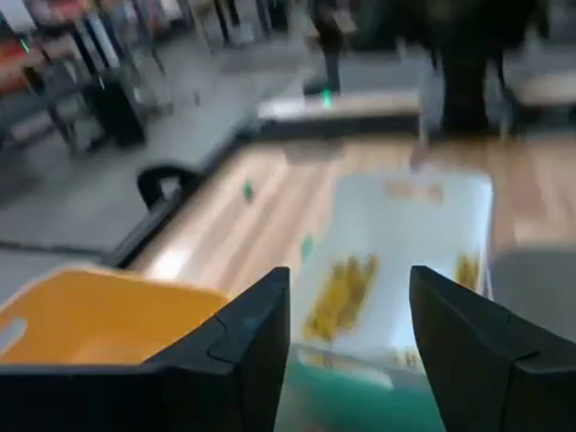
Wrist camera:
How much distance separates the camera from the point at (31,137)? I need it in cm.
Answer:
357.3 cm.
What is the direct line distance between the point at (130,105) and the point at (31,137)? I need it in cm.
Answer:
102.9 cm.
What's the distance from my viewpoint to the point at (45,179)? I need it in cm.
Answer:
324.7 cm.
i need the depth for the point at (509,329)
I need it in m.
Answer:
0.066 m.
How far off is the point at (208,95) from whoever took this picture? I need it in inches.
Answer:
163.0 in.
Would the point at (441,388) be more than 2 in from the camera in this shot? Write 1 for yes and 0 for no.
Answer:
1
